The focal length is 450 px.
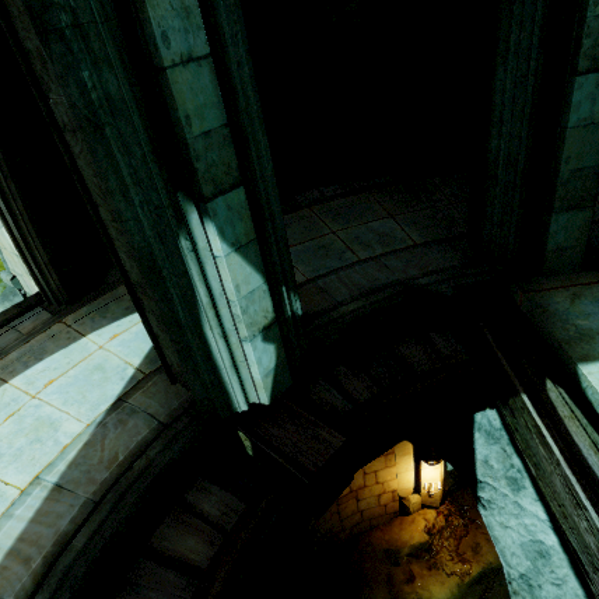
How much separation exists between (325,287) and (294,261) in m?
0.83

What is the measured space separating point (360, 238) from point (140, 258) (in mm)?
3703

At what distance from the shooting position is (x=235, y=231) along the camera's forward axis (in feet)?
10.3

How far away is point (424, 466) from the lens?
11007mm

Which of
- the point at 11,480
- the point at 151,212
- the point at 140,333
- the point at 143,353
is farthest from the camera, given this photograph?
the point at 140,333

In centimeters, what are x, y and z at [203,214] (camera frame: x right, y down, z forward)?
(-64, -56, 297)

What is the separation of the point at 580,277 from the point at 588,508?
255 cm

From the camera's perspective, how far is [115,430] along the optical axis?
3.93 metres

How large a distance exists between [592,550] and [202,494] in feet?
9.68

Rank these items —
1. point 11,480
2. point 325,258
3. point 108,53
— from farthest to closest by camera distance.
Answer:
point 325,258 → point 11,480 → point 108,53

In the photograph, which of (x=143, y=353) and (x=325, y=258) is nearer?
(x=143, y=353)

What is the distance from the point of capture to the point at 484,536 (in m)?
12.0

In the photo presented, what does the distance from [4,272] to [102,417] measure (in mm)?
4259

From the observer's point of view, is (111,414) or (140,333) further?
(140,333)

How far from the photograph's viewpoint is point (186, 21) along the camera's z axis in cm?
247

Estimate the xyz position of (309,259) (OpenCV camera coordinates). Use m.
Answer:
(0.12, -0.52, 5.87)

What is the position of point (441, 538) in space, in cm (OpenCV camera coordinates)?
(376, 638, 1192)

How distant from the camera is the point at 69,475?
11.8 feet

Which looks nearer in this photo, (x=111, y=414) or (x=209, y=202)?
(x=209, y=202)

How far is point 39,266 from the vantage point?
5582 mm

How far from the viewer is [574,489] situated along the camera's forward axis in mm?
3173

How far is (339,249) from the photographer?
19.5 feet

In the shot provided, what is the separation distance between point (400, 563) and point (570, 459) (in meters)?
10.3
